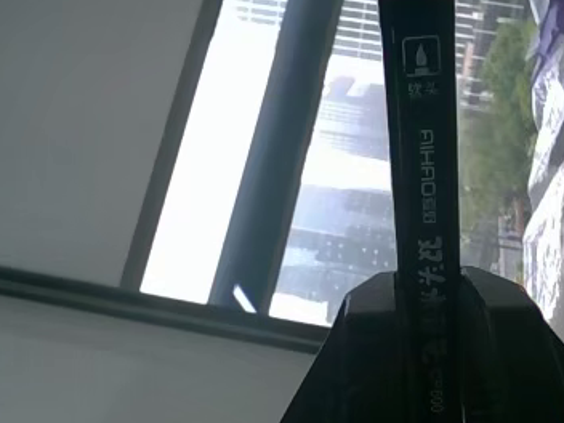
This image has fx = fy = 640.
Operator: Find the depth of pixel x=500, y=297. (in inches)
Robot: 3.2 inches
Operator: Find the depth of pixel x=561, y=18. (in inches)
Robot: 19.6 inches
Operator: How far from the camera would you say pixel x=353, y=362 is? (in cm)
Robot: 7.2 centimeters
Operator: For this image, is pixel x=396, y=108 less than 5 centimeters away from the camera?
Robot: no
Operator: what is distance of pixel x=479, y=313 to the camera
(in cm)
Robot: 7.9 centimeters
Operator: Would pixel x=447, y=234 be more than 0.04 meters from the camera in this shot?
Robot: yes
